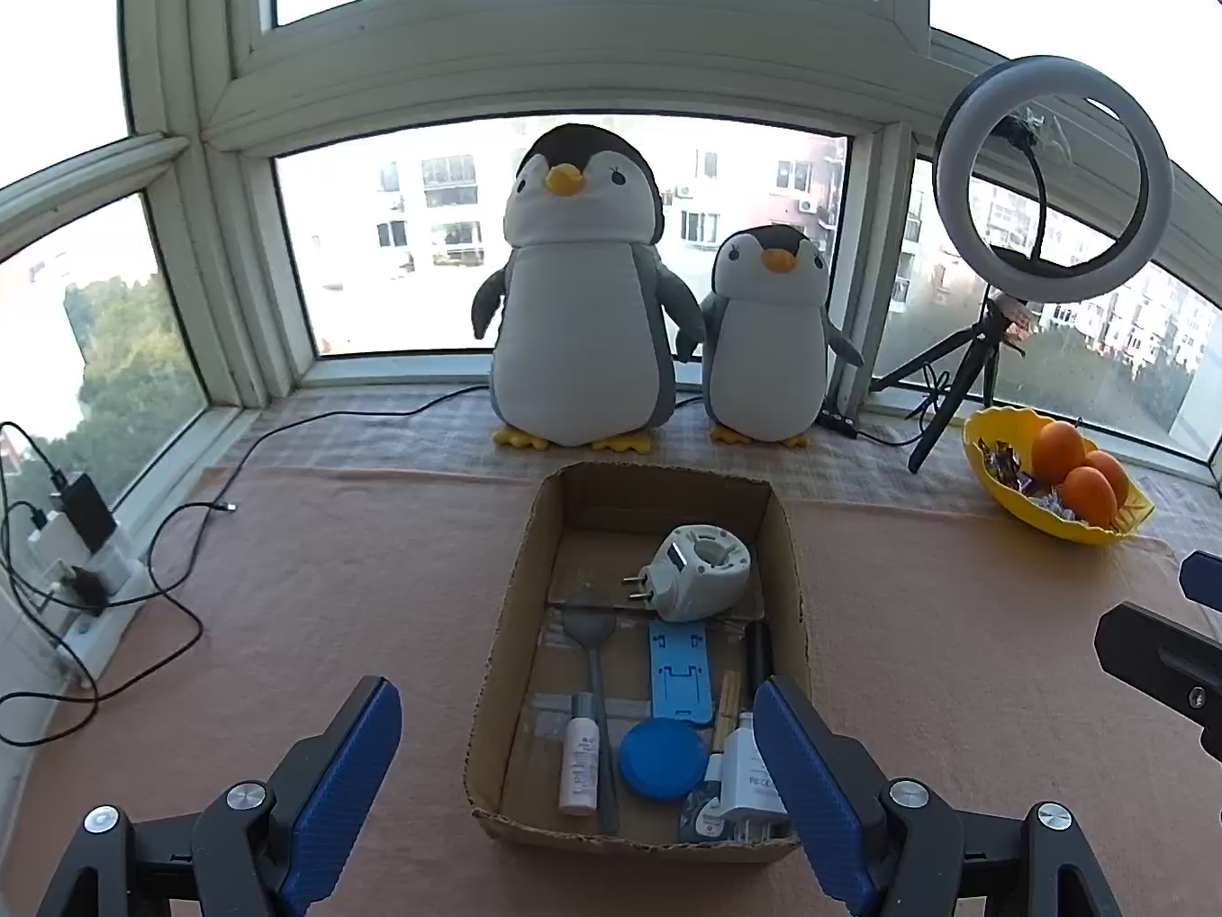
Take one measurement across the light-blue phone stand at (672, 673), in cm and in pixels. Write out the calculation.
Real size ≈ 3.9 cm
Endpoints: (649, 675), (709, 672)
Size in the image = sqrt((709 - 649)^2 + (675 - 672)^2) = 60 px
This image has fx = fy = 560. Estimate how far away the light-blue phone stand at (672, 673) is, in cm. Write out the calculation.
Depth = focal length * real size / size in the image = 560 * 3.9 / 60 = 36.4 cm
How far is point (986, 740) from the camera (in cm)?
29.1
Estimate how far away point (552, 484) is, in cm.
40.9
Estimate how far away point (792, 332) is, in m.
0.454
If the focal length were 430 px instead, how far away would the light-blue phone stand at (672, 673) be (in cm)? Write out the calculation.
Depth = focal length * real size / size in the image = 430 * 3.9 / 60 = 27.9 cm
